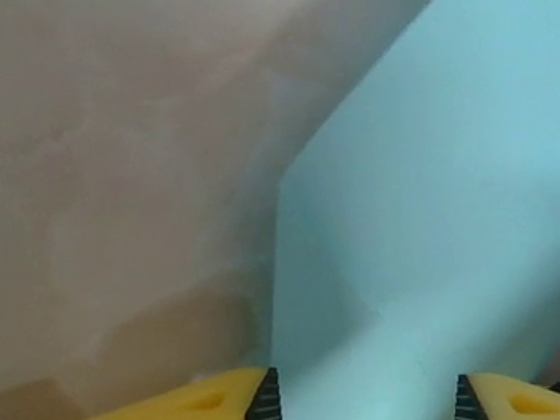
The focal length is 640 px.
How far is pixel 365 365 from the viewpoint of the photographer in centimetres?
11.9

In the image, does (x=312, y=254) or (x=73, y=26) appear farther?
(x=312, y=254)

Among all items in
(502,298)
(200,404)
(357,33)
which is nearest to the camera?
(200,404)

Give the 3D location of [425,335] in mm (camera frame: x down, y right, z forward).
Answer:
(25, 29, 125)

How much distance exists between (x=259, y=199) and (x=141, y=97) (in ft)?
0.082

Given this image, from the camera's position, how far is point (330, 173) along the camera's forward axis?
0.110 meters

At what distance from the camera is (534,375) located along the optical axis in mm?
154

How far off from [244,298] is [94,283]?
0.96 inches

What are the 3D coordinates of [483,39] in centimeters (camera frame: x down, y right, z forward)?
(-3.3, 4.0, 11.9)

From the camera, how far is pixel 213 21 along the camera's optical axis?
9.4 centimetres

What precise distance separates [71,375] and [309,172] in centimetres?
4.7

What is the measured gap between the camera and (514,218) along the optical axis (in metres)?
0.130

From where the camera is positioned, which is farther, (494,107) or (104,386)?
(494,107)

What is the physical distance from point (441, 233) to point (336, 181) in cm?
2.7

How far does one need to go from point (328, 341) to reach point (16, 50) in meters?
0.068

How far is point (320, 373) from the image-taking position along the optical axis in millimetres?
115

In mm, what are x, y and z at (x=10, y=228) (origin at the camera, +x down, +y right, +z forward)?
(2, -34, 85)

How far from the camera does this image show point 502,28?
0.393 ft

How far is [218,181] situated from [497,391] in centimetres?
5.0

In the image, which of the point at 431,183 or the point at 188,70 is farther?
the point at 431,183

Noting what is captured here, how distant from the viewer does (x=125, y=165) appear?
0.092 m

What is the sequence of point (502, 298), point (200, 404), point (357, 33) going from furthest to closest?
point (502, 298), point (357, 33), point (200, 404)

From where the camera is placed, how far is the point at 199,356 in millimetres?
103
